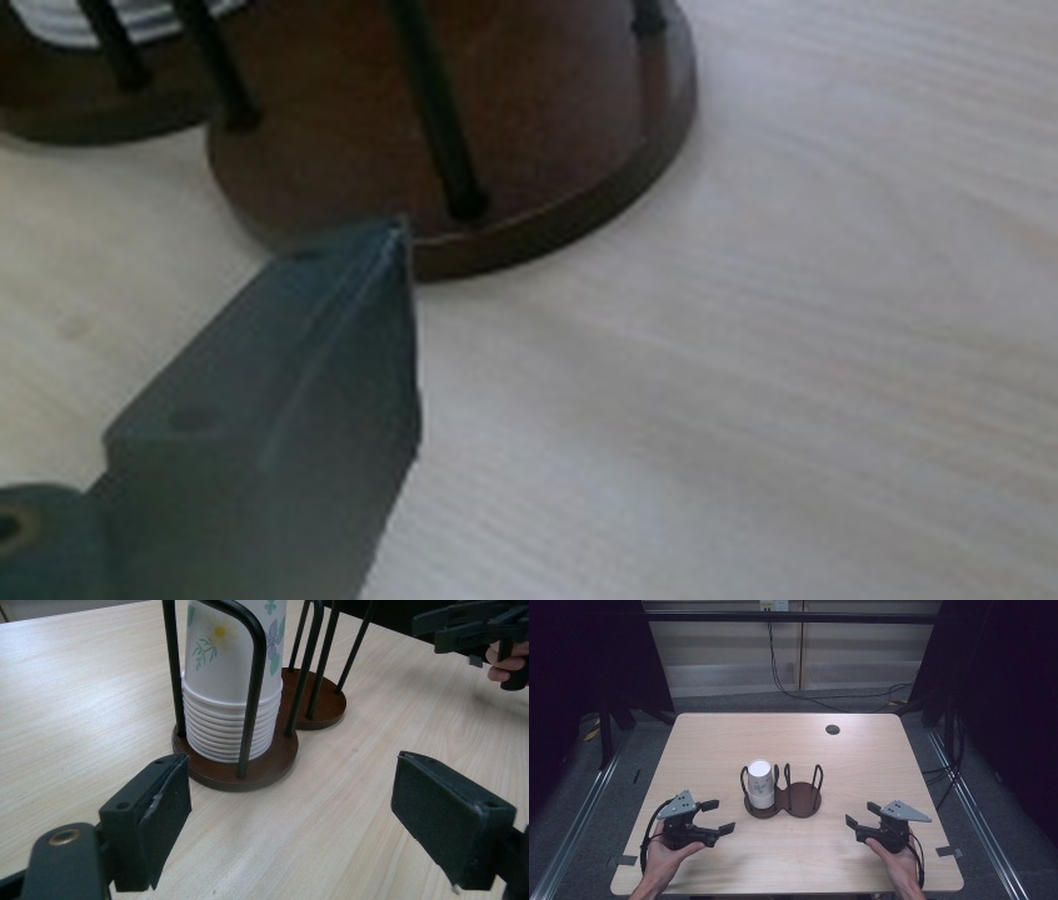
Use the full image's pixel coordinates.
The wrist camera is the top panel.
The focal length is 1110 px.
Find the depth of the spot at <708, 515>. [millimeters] Estimated at 170 mm.
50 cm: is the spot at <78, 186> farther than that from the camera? No
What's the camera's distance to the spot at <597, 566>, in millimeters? Roughly 169 mm.
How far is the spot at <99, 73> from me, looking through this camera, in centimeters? It's roughly 27.5 cm from the lens.
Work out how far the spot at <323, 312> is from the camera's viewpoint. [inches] It's roughly 3.3 in from the lens.
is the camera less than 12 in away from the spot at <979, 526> Yes
